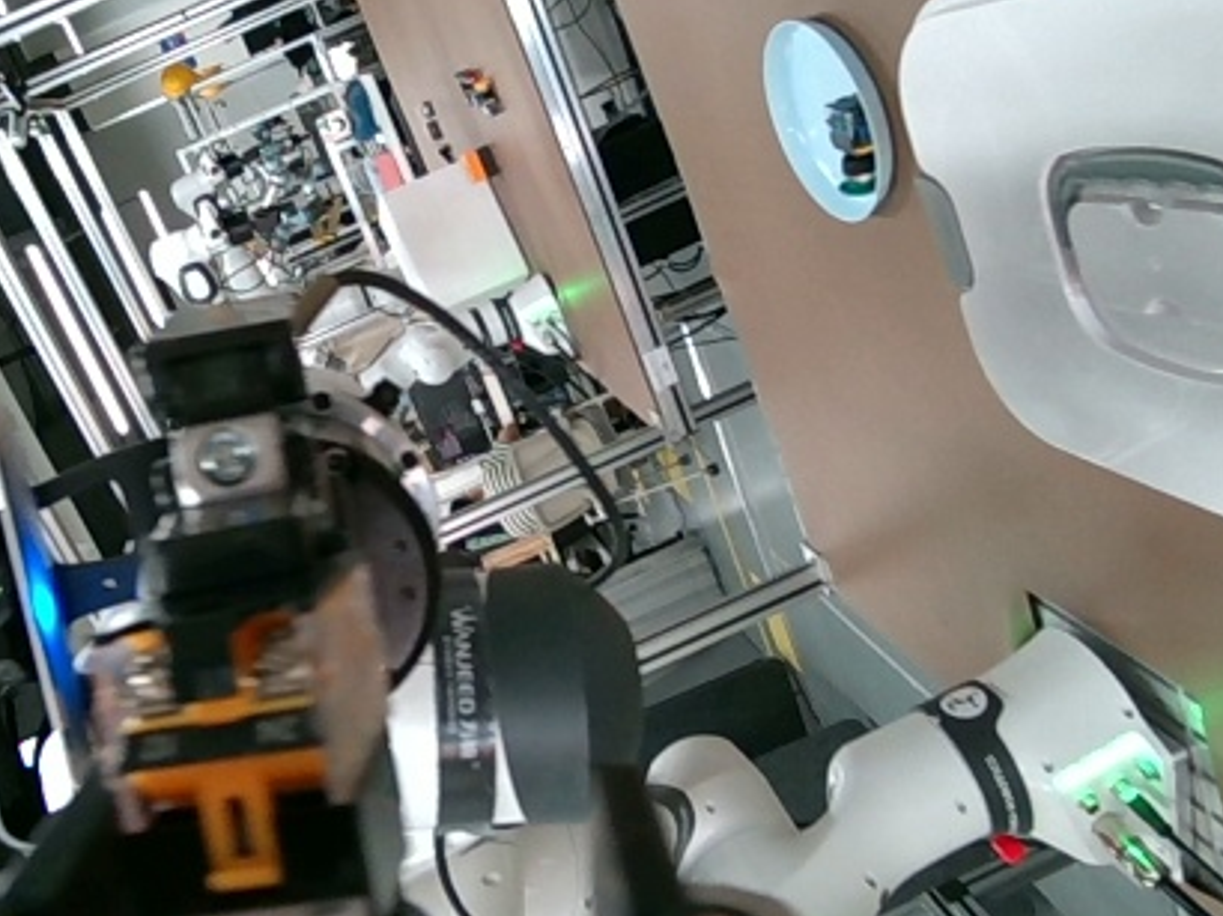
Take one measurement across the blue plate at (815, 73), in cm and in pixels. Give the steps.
Real span ≈ 17.5 cm
Edge pixels: (798, 23), (863, 218)
Span in pixels = √((863 - 798)² + (218 - 23)²) = 206 px
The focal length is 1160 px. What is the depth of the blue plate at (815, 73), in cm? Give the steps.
Distance from the camera = focal length · real span / span in pixels = 1160 · 17.5 / 206 = 98.5 cm
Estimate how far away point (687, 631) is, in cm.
164.9
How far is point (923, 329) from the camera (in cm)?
103.5
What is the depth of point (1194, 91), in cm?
39.9
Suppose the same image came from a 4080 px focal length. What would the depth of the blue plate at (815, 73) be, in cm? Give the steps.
Distance from the camera = focal length · real span / span in pixels = 4080 · 17.5 / 206 = 346.6 cm
